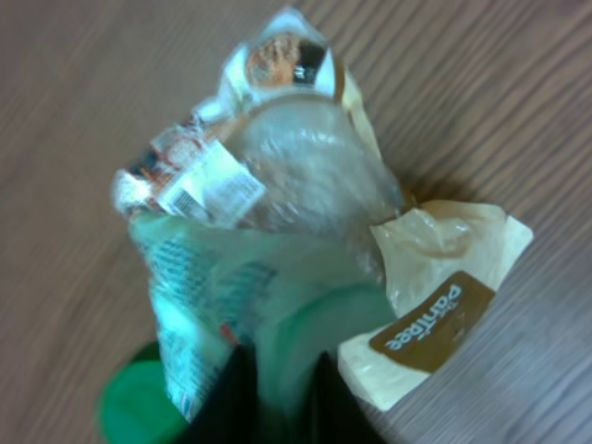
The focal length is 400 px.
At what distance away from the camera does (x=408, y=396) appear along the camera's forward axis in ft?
0.903

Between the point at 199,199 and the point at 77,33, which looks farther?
the point at 77,33

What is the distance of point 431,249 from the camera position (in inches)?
8.12

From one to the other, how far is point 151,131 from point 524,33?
0.242m

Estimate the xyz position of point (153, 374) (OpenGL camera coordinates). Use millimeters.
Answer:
(-71, -76, -198)

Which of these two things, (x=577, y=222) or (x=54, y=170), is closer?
(x=577, y=222)

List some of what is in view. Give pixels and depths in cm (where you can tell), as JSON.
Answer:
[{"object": "white barcode label", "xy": [212, 189], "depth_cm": 22.5}, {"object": "clear plastic packet", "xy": [262, 248]}]

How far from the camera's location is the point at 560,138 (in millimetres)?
244

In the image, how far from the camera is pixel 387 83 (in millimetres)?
249

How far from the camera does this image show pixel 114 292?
0.288m

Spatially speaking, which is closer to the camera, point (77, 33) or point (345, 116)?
point (345, 116)

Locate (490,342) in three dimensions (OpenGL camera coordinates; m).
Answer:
(0.129, -0.080, -0.265)

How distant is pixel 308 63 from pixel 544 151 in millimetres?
157

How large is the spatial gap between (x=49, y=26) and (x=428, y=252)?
0.284 m

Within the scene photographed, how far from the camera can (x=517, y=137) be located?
24.6 centimetres

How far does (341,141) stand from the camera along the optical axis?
0.204 metres

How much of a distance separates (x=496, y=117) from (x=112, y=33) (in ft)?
0.831

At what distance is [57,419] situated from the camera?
1.010 feet
